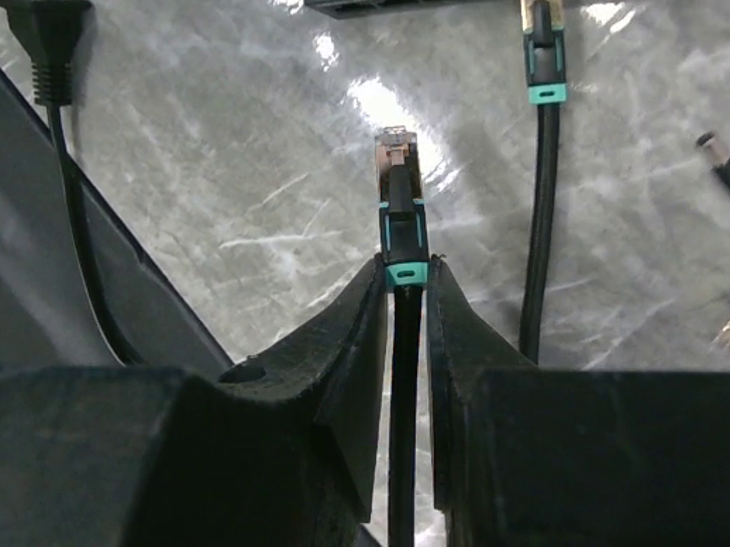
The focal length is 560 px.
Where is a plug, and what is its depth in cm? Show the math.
Position in the image: (47, 24)
Edge pixels: (18, 38), (90, 7)
Span in the image = √((90 - 18)² + (38 - 7)²) = 78 px
Physical span ≈ 2.9 cm
Distance = focal length · physical span / span in the image = 560 · 2.9 / 78 = 20.8 cm
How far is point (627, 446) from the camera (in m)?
0.03
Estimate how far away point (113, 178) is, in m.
0.23
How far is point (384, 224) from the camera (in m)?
0.14
